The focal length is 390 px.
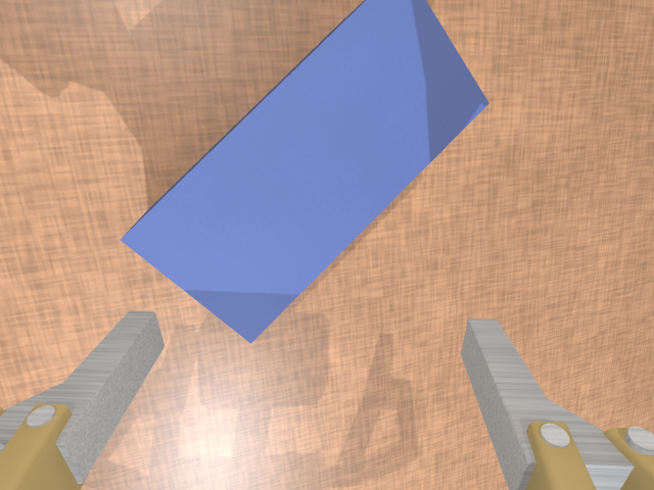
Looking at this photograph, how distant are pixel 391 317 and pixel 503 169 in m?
0.092

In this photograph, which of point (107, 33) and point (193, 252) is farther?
point (107, 33)

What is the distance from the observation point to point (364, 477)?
0.699ft

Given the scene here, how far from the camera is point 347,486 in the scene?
0.693ft

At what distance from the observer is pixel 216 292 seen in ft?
0.364

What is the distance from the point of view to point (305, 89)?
0.105 metres

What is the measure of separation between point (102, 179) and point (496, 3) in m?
0.180

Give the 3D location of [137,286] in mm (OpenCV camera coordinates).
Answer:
(-76, 17, 155)

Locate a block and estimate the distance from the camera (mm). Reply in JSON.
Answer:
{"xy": [311, 164], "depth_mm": 110}

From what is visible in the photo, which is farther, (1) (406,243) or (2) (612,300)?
(2) (612,300)

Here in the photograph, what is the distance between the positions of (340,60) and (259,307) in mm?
74

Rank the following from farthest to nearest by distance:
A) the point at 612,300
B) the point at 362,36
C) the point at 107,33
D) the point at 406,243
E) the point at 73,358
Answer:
the point at 612,300, the point at 406,243, the point at 73,358, the point at 107,33, the point at 362,36

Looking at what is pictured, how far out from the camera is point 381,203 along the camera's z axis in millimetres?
119

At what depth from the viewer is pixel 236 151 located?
4.07 inches

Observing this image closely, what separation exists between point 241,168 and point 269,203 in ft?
0.040

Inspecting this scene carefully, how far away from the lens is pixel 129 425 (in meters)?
0.167

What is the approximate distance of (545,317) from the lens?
22.5 centimetres

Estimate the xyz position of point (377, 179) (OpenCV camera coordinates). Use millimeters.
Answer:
(15, -20, 117)
